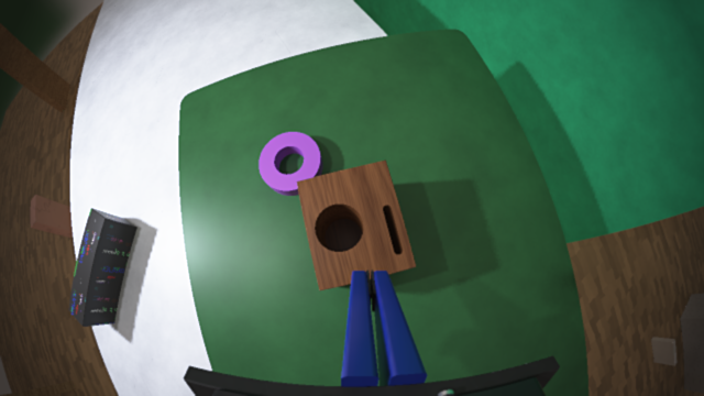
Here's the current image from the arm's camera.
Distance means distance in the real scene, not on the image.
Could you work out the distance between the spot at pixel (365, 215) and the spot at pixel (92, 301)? roughly 34.5 cm
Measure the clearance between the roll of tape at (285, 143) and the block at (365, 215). roughly 1.3 cm
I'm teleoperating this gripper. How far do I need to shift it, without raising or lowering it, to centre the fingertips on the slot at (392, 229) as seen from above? roughly 4.0 cm
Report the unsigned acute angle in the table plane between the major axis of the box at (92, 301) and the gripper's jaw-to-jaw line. roughly 73 deg
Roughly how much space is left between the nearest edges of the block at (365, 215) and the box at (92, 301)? roughly 24.1 cm
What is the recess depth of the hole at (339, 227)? roughly 6.3 cm
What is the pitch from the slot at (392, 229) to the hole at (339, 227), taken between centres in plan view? roughly 4.1 cm
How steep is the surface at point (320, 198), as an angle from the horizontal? roughly 0 deg
